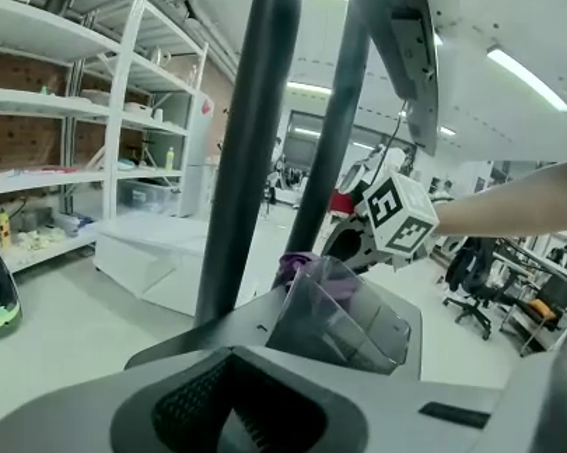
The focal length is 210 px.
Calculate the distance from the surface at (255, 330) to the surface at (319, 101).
Approx. 637.2 cm.

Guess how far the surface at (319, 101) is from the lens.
Approx. 544.8 cm.

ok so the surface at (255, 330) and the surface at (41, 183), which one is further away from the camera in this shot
The surface at (41, 183).

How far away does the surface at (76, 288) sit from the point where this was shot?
Approx. 77.5 cm.

